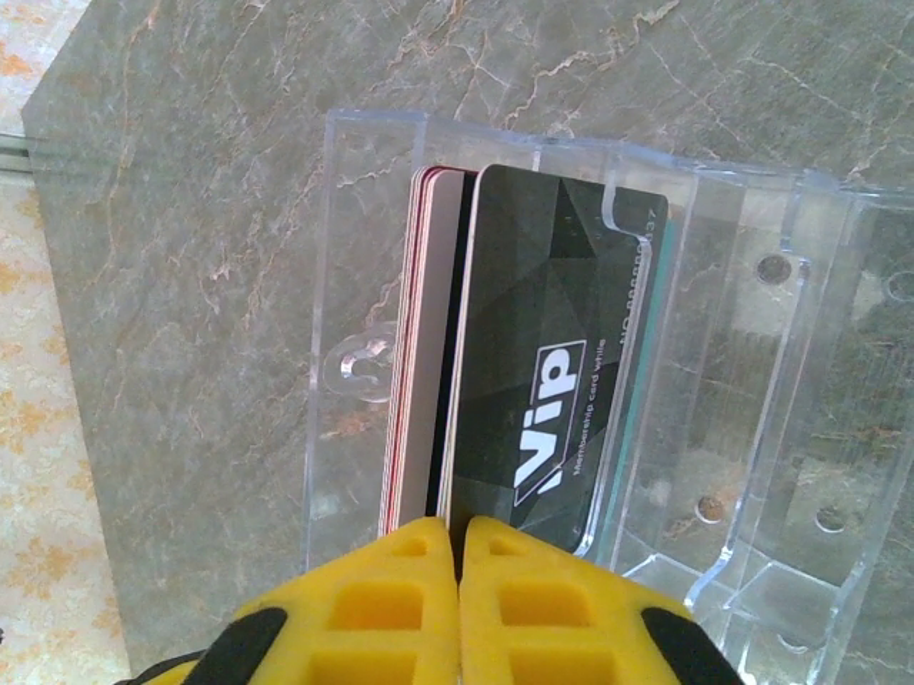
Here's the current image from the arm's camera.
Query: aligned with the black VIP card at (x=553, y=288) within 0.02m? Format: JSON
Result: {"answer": false}
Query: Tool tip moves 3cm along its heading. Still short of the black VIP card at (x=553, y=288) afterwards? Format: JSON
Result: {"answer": false}
